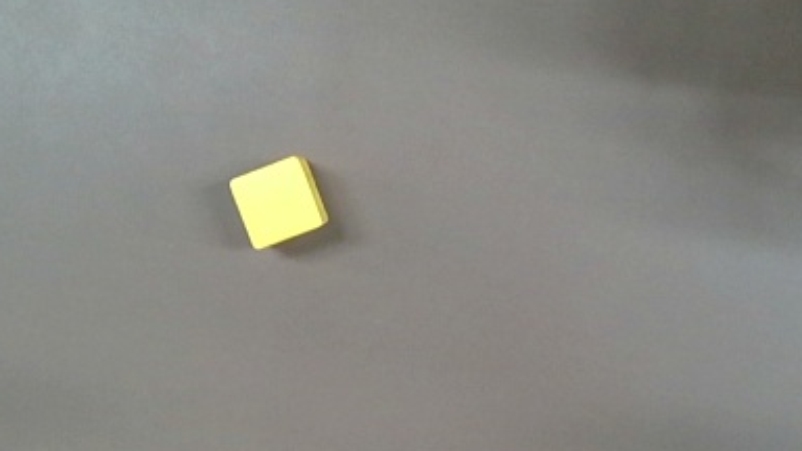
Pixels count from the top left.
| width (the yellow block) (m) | 0.055 |
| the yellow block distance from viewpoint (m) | 0.532 |
